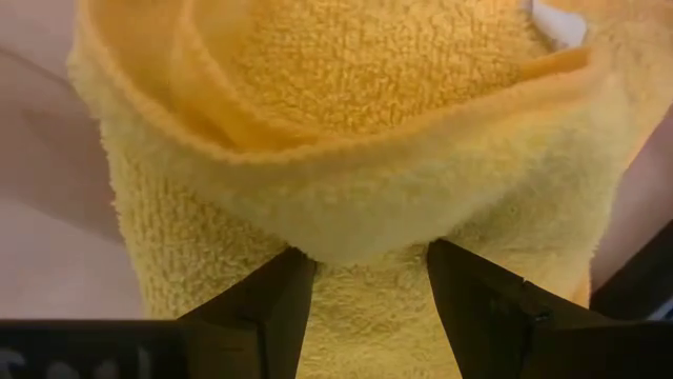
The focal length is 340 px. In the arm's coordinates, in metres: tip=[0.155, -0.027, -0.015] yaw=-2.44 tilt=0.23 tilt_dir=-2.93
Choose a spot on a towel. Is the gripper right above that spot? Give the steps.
Towel: pixel (362, 227)
Spot straight below the gripper: (370, 249)
Offset right in the picture ≈ -0.006 m
Offset up in the picture ≈ 0.016 m
Picture right, in the arm's axes = (cos(yaw), sin(yaw)) = (cos(-2.44), sin(-2.44)) = (-0.764, -0.645)
Picture up, in the arm's axes = (-sin(yaw), cos(yaw)) = (0.645, -0.764)
Move = offset right × picture right + offset up × picture up = -0.006 × (-0.764, -0.645) + 0.016 × (0.645, -0.764) = (0.015, -0.008) m
Goal = tip + move = (0.155, -0.027) + (0.015, -0.008) = (0.170, -0.035) m
Length of the move = √(0.015² + (-0.008)²) = 0.017 m
Lined up (within 0.02 m)? 0.017 < 0.02, so yes
